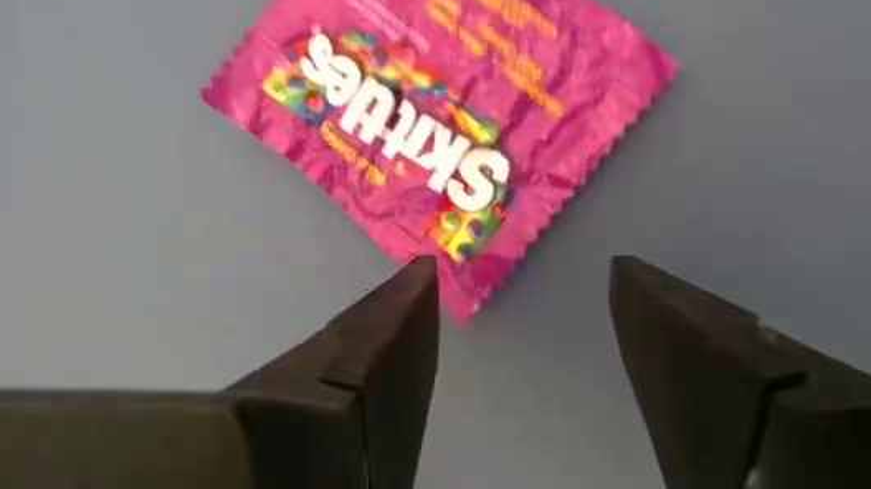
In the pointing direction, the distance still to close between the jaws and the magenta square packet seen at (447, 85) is 3 cm.
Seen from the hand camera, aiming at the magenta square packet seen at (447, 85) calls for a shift up.
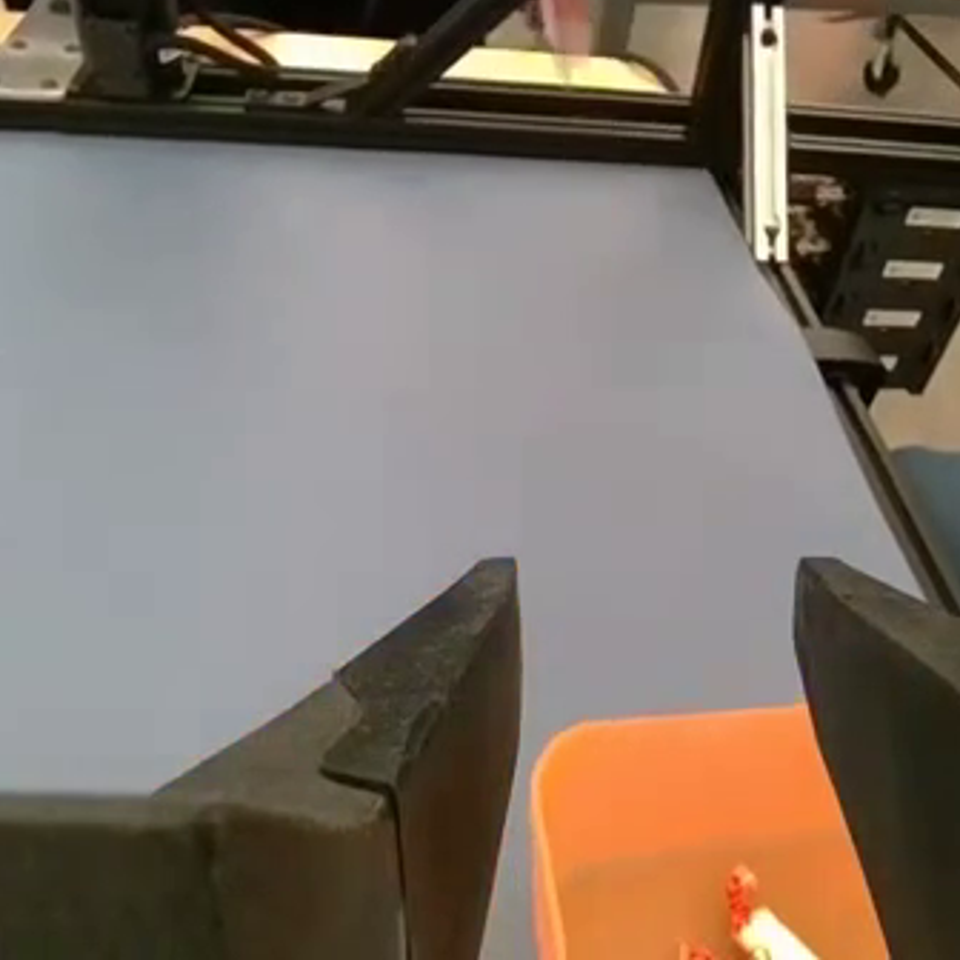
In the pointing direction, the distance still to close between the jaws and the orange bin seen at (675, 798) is 11 cm.
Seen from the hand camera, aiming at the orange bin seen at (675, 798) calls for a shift down.
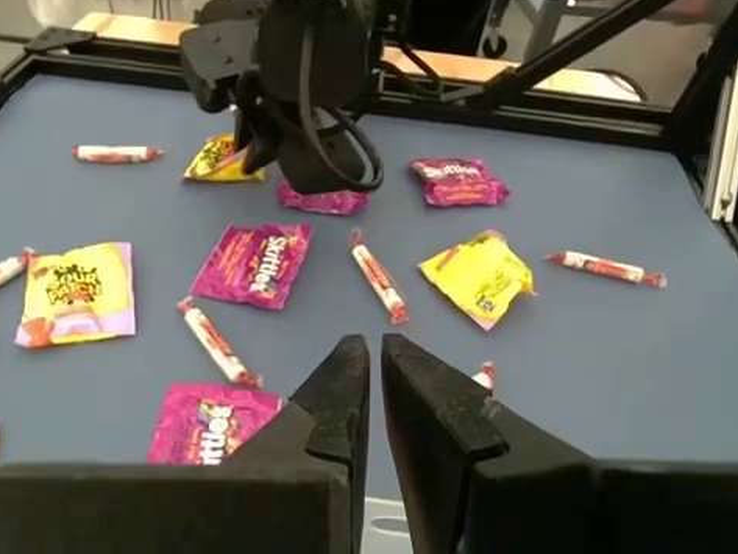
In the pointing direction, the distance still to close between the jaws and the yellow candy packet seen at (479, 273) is 26 cm.
